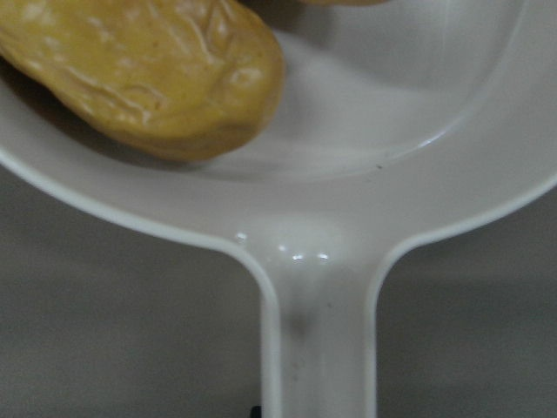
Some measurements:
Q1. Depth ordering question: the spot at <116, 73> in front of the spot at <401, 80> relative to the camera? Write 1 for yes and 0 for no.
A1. 1

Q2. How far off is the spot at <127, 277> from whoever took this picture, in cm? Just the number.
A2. 17.0

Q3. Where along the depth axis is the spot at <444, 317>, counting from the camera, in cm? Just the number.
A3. 20.7

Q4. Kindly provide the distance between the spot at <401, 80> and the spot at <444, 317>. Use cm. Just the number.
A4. 12.0

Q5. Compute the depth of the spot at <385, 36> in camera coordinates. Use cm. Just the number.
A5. 16.3

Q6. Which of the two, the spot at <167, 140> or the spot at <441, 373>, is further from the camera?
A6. spot at <441, 373>

